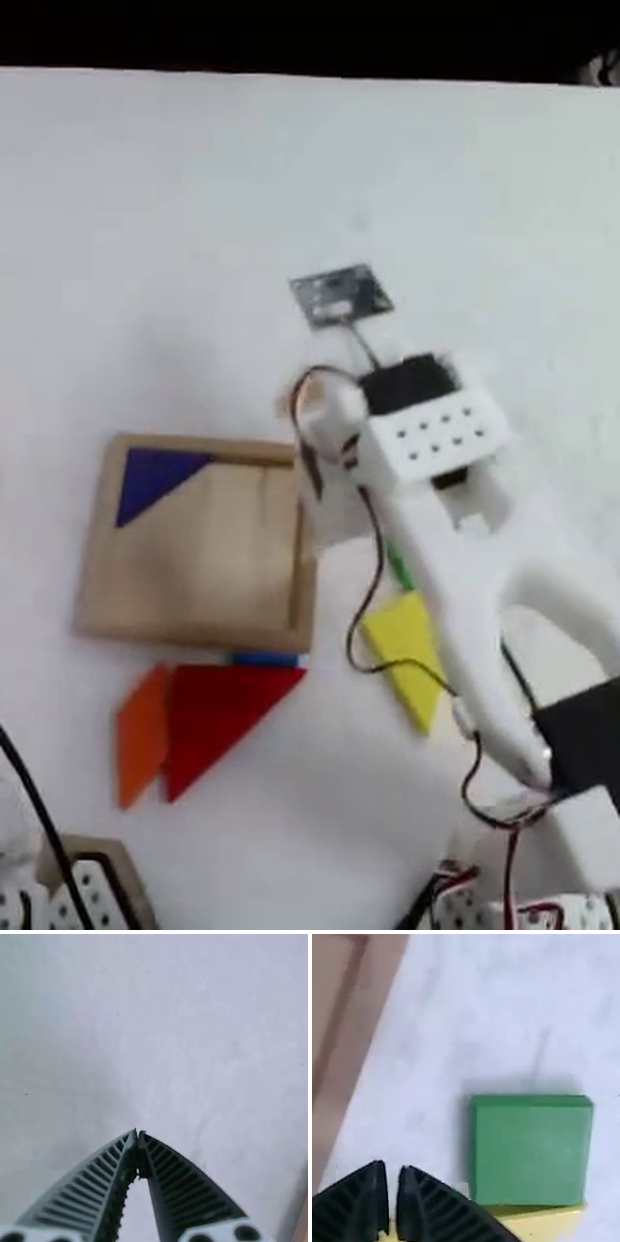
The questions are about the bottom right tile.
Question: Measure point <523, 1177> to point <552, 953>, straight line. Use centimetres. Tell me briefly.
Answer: Roughly 6.8cm in a straight line.

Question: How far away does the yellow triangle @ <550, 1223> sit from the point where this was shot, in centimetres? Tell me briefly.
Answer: Estimated at 16.3cm.

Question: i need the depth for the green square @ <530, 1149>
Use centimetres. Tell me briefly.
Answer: Estimated at 15.6cm.

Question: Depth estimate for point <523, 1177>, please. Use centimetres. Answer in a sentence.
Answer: The depth is 15.8cm.

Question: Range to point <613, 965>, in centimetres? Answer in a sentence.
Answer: It's roughly 14.8cm from the lens.

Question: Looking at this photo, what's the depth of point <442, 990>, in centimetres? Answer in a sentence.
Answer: That's 14.7cm.

